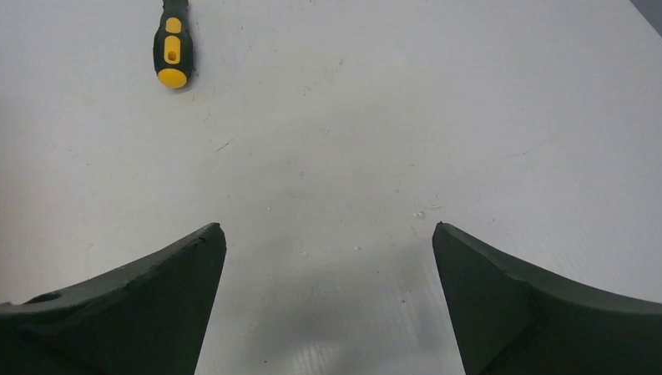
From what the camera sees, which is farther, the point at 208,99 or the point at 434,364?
the point at 208,99

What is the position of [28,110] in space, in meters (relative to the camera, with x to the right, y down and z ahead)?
(-0.222, -0.056, 0.263)

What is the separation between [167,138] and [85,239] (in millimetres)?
80

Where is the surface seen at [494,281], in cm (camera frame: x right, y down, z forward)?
(4.4, 2.5, 9.6)

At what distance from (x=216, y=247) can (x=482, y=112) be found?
175mm

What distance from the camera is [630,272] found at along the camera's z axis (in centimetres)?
18.1

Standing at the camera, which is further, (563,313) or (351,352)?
(351,352)

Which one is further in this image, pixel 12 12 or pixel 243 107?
pixel 12 12

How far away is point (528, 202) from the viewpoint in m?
0.200

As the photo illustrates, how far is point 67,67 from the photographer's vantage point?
27.4cm

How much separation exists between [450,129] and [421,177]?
37 mm

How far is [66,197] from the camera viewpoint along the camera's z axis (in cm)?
23.5

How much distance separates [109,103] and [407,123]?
210mm

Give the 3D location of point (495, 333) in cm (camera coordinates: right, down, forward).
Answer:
(4.4, 3.9, 9.6)

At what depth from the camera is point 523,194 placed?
0.202 metres

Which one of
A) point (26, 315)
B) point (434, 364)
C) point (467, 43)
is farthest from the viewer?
point (467, 43)

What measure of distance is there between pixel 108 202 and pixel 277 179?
0.362 ft

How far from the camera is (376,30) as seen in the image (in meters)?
0.253

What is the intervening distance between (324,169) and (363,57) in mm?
86

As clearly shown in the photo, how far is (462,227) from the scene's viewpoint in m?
0.199

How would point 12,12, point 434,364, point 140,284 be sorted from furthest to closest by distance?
point 12,12 → point 434,364 → point 140,284

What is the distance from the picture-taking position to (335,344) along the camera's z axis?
0.187 meters

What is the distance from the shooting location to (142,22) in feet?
0.923
